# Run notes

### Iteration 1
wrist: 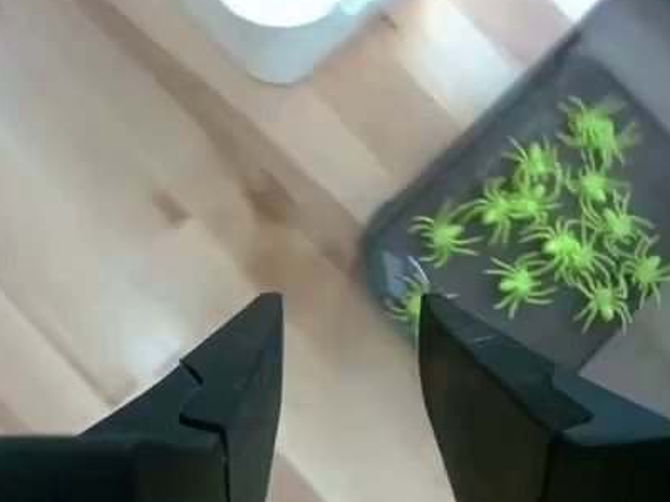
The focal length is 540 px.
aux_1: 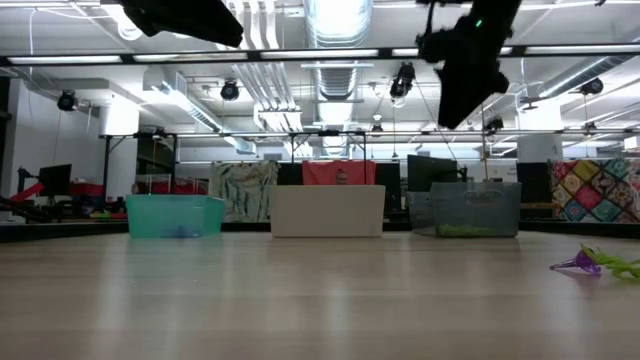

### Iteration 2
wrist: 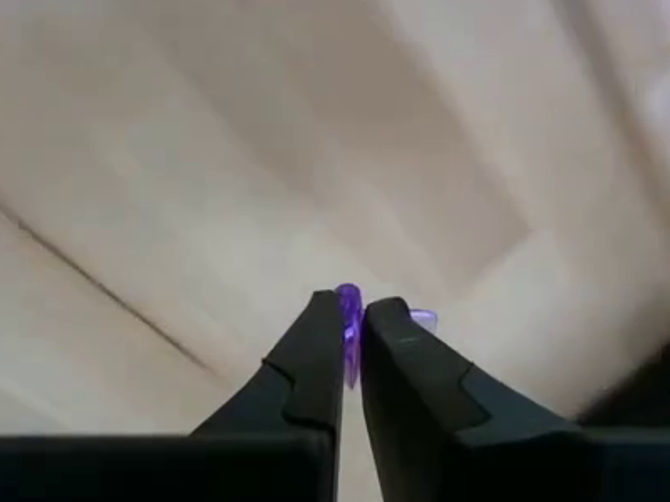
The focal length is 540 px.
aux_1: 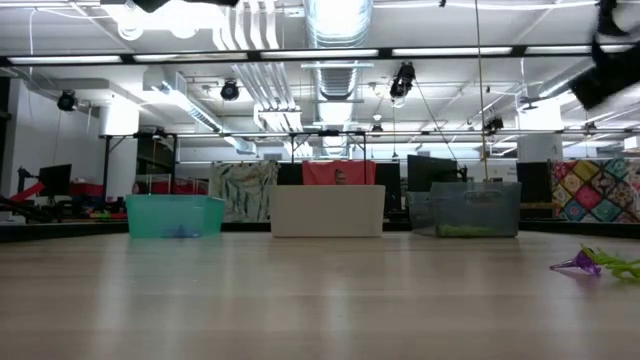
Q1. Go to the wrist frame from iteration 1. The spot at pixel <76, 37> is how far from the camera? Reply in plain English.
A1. From the look of it, the spot at pixel <76, 37> is 26.3 centimetres from the camera.

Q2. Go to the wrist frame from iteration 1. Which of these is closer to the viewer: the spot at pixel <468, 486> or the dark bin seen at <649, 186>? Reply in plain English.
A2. When the spot at pixel <468, 486> and the dark bin seen at <649, 186> are compared by distance to the camera, the closer is the spot at pixel <468, 486>.

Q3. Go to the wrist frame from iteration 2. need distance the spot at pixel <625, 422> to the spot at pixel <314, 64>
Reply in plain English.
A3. The Euclidean distance from the spot at pixel <625, 422> to the spot at pixel <314, 64> measures 16.4 centimetres.

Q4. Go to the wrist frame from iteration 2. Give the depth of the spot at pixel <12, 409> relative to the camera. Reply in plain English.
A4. In camera coordinates, the spot at pixel <12, 409> has a depth of 13.9 centimetres.

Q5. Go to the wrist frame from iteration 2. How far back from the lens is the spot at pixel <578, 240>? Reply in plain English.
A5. The distance from the camera to the spot at pixel <578, 240> comes out to 16.8 centimetres.

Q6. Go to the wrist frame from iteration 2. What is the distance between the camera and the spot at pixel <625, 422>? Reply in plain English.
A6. The distance from the camera to the spot at pixel <625, 422> comes out to 19.5 centimetres.

